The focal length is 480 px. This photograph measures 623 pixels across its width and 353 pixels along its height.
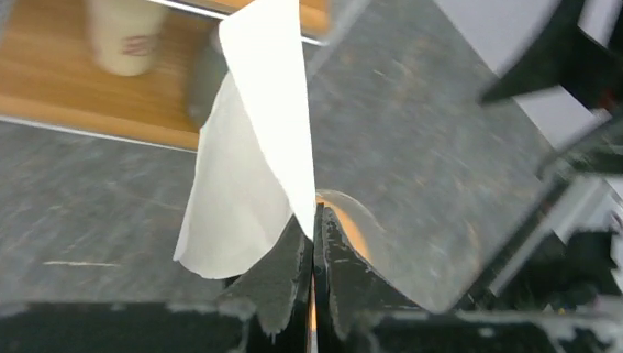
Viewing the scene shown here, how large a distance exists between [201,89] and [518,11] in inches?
23.91

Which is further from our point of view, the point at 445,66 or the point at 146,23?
the point at 445,66

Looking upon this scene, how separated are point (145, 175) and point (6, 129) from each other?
0.491ft

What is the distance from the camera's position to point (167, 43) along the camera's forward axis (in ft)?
1.970

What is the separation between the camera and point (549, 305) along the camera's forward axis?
2.149 feet

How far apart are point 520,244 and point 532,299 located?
3.66 inches

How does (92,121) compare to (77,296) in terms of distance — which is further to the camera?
(92,121)

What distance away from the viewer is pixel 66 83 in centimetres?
53.3

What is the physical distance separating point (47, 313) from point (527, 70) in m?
0.387

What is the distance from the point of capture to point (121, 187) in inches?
20.90

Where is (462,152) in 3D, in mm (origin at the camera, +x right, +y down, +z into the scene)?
(242, -39, 759)

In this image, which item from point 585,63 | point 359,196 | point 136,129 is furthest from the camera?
point 359,196

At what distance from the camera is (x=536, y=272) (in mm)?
676

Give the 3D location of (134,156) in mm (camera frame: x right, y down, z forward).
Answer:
(-203, -23, 549)

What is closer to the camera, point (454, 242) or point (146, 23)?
point (146, 23)

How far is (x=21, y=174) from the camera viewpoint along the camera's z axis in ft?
1.625

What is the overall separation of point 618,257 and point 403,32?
1.545 ft

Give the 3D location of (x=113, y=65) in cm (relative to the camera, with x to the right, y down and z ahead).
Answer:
(-22.6, -12.7, 54.0)

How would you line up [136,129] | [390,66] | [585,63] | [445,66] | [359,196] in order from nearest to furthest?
[585,63], [136,129], [359,196], [390,66], [445,66]

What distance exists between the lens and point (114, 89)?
21.75 inches

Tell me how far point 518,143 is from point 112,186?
653mm

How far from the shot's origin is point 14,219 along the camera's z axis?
0.479 metres

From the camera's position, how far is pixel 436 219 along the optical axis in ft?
2.260
